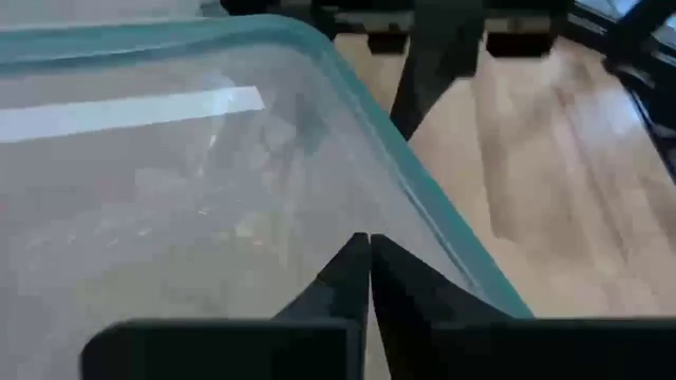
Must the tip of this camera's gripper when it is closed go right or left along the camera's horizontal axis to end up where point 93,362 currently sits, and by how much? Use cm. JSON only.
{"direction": "left", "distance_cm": 3.6}

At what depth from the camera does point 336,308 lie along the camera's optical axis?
0.199 feet

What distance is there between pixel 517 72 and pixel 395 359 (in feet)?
0.843

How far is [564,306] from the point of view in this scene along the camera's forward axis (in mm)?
192

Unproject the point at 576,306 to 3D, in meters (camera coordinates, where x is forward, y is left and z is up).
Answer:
(0.194, -0.135, -0.065)

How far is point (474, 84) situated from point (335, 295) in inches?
8.59

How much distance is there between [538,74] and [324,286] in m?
0.282

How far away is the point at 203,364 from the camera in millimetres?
35

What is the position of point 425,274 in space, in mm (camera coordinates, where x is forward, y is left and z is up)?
(76, -19, -18)

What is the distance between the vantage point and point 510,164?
0.220 meters

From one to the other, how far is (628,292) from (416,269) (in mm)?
218

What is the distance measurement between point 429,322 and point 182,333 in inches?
1.57

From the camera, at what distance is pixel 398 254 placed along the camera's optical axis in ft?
0.289

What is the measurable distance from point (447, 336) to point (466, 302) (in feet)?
0.046

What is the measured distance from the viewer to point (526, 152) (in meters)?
0.231

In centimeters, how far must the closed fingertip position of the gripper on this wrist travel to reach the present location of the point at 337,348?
7.6

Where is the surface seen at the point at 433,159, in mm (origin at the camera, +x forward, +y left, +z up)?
(201, -54, 20)

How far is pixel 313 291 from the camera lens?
0.068 m

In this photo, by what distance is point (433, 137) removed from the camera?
0.206 m

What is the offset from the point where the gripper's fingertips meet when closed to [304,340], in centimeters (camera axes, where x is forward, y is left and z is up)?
(-7.5, 1.4, 0.4)

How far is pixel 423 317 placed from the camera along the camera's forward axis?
60 mm
